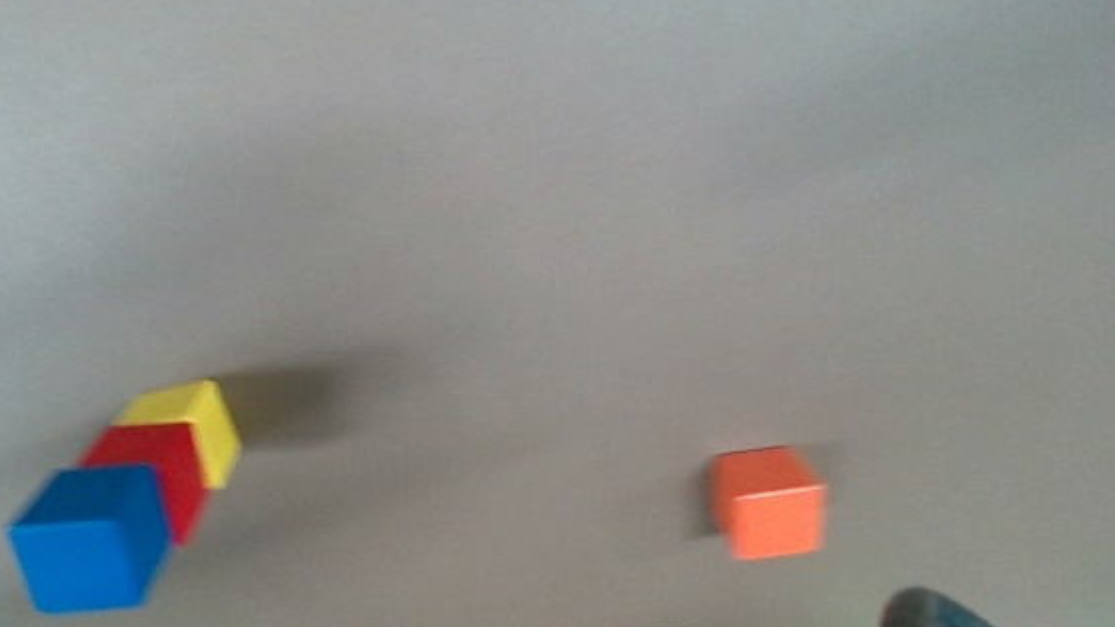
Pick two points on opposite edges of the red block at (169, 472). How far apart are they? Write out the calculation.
Physical size ≈ 6.4 cm
Endpoints: (114, 428), (205, 502)
Apparent size = √((205 - 114)² + (502 - 428)²) = 117 px
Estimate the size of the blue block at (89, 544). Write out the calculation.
Physical size ≈ 6.6 cm
Endpoints: (83, 470), (96, 609)
Apparent size = √((96 - 83)² + (609 - 470)²) = 140 px
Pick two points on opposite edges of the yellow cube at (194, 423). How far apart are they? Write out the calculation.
Physical size ≈ 6.4 cm
Endpoints: (149, 392), (238, 453)
Apparent size = √((238 - 149)² + (453 - 392)²) = 108 px
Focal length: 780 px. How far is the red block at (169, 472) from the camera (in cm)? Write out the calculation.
Depth = focal length · physical size / apparent size = 780 · 6.4 / 117 = 42.7 cm
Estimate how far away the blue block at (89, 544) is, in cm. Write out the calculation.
Depth = focal length · physical size / apparent size = 780 · 6.6 / 140 = 36.8 cm
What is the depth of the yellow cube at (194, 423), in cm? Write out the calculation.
Depth = focal length · physical size / apparent size = 780 · 6.4 / 108 = 46.2 cm
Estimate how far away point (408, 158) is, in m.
0.423
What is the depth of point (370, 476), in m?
0.505
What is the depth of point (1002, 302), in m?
0.473
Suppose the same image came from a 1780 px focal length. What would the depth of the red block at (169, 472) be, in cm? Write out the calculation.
Depth = focal length · physical size / apparent size = 1780 · 6.4 / 117 = 97.4 cm
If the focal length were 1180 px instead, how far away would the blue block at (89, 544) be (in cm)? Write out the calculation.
Depth = focal length · physical size / apparent size = 1180 · 6.6 / 140 = 55.6 cm
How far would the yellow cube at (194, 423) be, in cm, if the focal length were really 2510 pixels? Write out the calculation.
Depth = focal length · physical size / apparent size = 2510 · 6.4 / 108 = 148.7 cm
